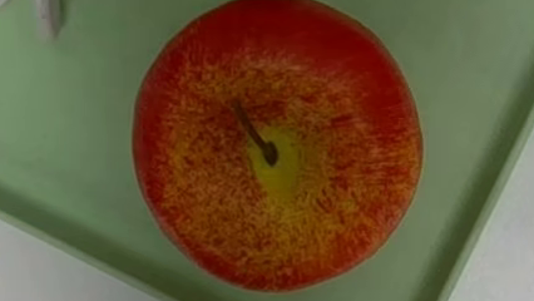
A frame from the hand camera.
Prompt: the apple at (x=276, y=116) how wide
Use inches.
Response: 2.8

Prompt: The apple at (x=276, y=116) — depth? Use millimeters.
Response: 199

